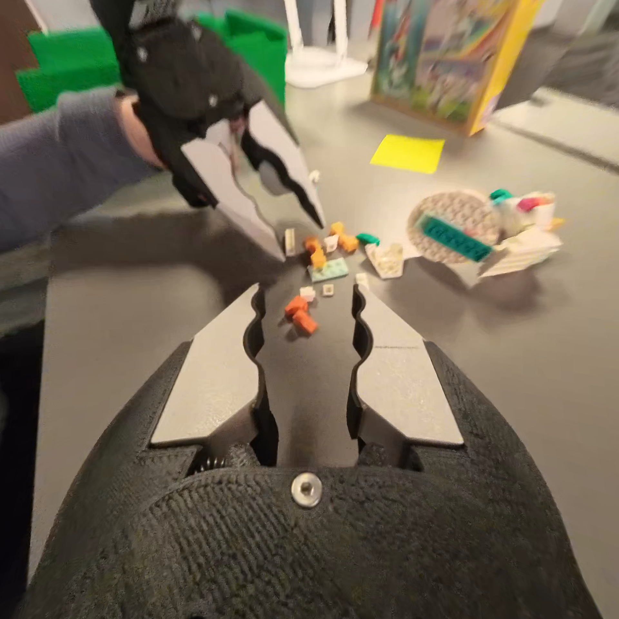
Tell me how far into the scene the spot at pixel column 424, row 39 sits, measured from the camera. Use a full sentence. The spot at pixel column 424, row 39 is at a depth of 34.2 cm.
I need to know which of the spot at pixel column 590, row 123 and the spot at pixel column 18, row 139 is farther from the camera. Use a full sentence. Looking at the spot at pixel column 590, row 123 and the spot at pixel column 18, row 139, the one further back is the spot at pixel column 590, row 123.
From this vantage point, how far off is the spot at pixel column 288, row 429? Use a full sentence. From the look of it, the spot at pixel column 288, row 429 is 15.4 cm from the camera.
